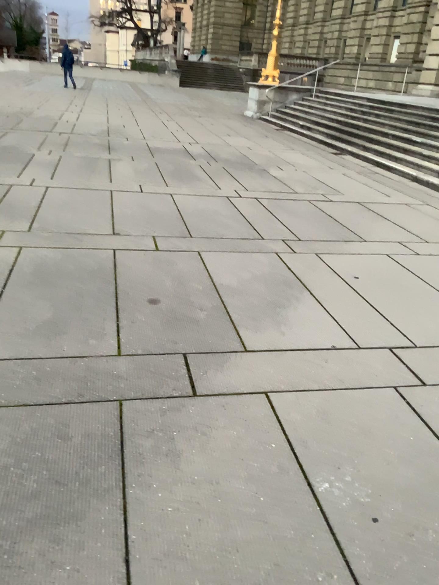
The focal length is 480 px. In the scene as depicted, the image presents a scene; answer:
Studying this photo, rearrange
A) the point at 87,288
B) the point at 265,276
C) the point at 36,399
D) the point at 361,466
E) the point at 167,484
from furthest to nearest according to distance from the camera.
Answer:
the point at 265,276, the point at 87,288, the point at 36,399, the point at 361,466, the point at 167,484

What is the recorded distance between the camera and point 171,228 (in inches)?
187

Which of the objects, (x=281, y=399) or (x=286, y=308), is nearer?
(x=281, y=399)

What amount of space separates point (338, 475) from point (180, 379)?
3.03 feet

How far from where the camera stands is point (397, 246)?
16.3 feet

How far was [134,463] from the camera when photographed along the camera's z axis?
1.97m

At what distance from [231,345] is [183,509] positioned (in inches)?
48.8

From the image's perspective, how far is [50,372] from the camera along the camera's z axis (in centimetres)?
248

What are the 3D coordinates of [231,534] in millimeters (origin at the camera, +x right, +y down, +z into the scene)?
(44, 881, 1716)

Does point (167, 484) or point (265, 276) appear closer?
point (167, 484)

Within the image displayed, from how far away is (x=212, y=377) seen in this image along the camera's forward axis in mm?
2598

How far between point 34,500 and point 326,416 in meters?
1.36

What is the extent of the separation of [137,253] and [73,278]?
0.72 m

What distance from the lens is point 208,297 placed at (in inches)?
137

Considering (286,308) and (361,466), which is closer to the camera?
(361,466)

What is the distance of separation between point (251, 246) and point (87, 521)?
3174 mm

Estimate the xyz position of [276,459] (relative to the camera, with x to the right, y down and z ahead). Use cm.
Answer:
(25, 74, 207)

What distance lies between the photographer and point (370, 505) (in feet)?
6.23

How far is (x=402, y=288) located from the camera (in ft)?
13.2

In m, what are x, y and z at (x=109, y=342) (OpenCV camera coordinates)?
(-0.63, 0.33, 2.79)

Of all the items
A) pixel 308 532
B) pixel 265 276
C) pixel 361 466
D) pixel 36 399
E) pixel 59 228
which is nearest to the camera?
pixel 308 532

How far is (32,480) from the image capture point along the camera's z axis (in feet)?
6.02

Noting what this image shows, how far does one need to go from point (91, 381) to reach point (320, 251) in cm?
283
